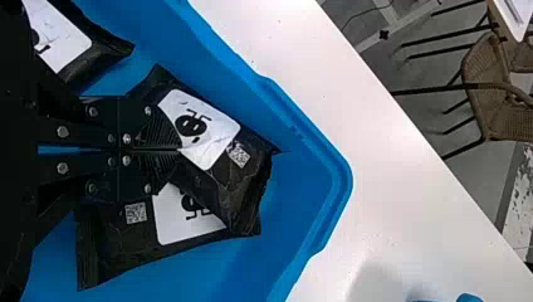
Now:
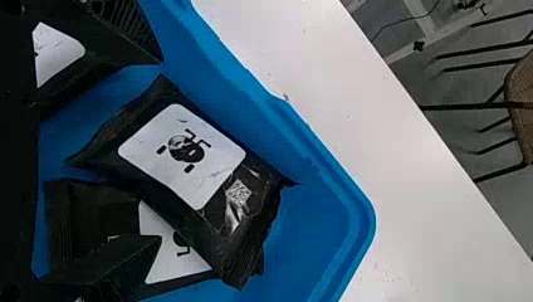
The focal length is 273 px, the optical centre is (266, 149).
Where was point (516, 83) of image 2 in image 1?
[470, 67]
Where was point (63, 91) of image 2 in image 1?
[76, 79]
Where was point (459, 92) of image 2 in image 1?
[423, 77]
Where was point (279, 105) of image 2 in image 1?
[266, 83]
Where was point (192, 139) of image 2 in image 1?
[194, 116]
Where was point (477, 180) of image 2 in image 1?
[444, 157]
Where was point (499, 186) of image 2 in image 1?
[463, 161]
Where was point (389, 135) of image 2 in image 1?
[360, 111]
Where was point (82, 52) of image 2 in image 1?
[89, 43]
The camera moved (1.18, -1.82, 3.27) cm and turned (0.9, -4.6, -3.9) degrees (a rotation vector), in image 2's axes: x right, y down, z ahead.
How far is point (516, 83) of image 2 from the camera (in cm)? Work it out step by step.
In image 1: (470, 67)
Lens distortion: small
With the camera's turn undone = (470, 67) rotated by (-0.9, 4.6, 3.9) degrees = (511, 82)
Parallax in x = 511 − 516 = -5 px, too small to triangulate
Depth ≈ 108.3 cm
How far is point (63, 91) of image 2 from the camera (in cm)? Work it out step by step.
In image 1: (76, 79)
Lens distortion: small
With the camera's turn undone = (76, 79) rotated by (-0.9, 4.6, 3.9) degrees = (112, 76)
Parallax in x = 112 − 63 = 49 px
Pixels from centre = 112 − 266 = -154 px
Depth = (focal length × move right − pixels from centre × move ahead) ÷ parallax = (273 × 1.18 − (-154) × 3.27) ÷ 49 = (322.14 − (-503.58)) ÷ 49 = 825.72 ÷ 49 = 16.9 cm
